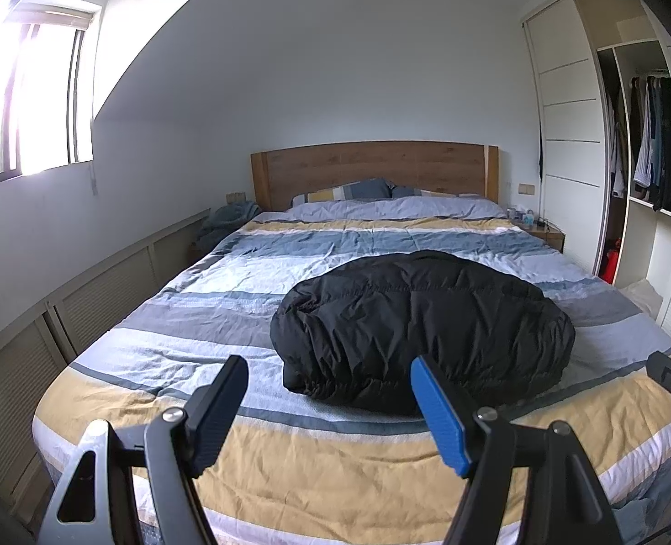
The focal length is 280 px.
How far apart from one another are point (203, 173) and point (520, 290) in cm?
223.8

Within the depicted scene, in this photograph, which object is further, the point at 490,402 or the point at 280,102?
the point at 280,102

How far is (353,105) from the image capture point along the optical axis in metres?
1.765

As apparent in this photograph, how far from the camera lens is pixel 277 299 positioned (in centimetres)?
77.2

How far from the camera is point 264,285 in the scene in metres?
0.865

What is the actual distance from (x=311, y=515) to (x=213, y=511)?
0.127 m

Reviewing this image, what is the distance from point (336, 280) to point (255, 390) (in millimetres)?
248

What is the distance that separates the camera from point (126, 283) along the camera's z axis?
121.0cm

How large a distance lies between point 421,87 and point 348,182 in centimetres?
92.8

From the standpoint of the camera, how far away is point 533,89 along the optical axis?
1530 millimetres

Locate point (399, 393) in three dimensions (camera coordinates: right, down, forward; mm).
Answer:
(88, 164, 356)

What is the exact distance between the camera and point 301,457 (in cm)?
32.2

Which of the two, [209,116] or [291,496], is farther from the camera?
[209,116]

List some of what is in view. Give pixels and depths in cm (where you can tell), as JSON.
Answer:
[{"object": "big folded jacket", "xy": [420, 327], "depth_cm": 38.7}, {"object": "bright window", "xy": [37, 98]}, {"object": "striped bed cover", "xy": [334, 468], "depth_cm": 30.4}]

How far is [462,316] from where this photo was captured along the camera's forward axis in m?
0.386

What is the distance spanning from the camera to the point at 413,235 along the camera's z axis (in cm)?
129.9

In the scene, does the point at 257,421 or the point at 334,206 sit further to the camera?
the point at 334,206

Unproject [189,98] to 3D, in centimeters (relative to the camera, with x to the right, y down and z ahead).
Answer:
(-111.5, -136.3, 166.9)
